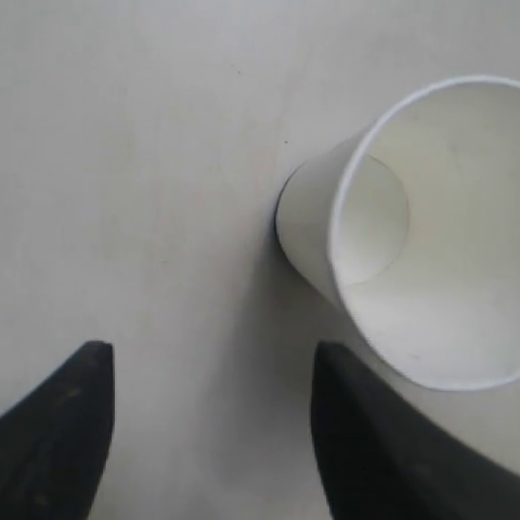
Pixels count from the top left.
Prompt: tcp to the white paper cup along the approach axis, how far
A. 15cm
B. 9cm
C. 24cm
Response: B. 9cm

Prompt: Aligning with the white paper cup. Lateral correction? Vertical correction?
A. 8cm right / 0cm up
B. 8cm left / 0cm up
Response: A. 8cm right / 0cm up

